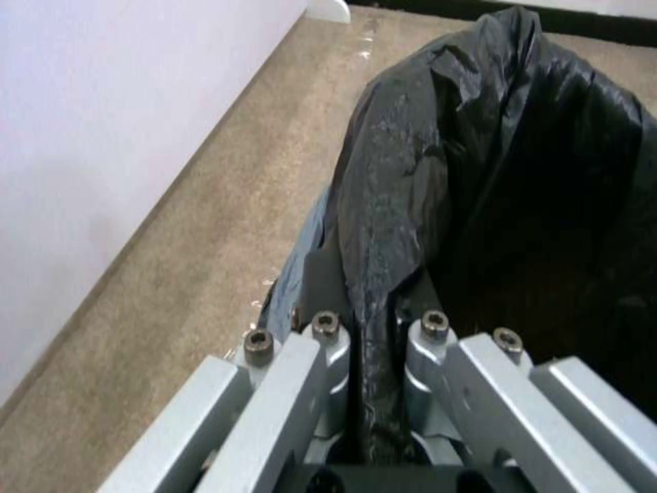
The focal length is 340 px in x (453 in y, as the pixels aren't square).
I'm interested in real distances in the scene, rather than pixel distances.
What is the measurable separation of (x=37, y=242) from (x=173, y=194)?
22.0 centimetres

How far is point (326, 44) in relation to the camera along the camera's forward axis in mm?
888

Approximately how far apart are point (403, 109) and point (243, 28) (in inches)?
26.31

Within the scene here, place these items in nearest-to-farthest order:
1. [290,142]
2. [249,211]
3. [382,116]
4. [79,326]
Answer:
[382,116] → [79,326] → [249,211] → [290,142]

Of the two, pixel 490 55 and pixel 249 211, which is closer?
pixel 490 55

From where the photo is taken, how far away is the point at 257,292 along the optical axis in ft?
1.544

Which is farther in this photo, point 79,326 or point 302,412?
point 79,326

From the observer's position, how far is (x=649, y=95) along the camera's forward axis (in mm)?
767

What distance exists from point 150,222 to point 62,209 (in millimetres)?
149

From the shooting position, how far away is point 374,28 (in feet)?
3.094

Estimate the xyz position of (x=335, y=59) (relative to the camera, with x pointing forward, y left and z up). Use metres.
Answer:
(0.842, -0.019, 0.356)

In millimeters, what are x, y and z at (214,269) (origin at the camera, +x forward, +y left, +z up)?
(490, 167, -25)

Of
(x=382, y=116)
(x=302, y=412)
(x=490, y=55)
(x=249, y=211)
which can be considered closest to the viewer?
(x=302, y=412)

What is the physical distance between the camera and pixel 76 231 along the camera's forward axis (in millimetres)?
412

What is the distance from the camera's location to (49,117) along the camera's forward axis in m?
0.361

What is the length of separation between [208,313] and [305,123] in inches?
14.67

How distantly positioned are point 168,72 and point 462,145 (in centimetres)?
50.4

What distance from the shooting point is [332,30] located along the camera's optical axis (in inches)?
36.81

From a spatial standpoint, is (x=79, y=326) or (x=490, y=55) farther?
(x=79, y=326)

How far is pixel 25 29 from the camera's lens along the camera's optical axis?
1.078ft

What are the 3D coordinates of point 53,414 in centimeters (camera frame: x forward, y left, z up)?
(37.7, 31.5, -14.4)

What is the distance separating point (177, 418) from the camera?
69 millimetres

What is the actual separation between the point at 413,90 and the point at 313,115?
600 mm
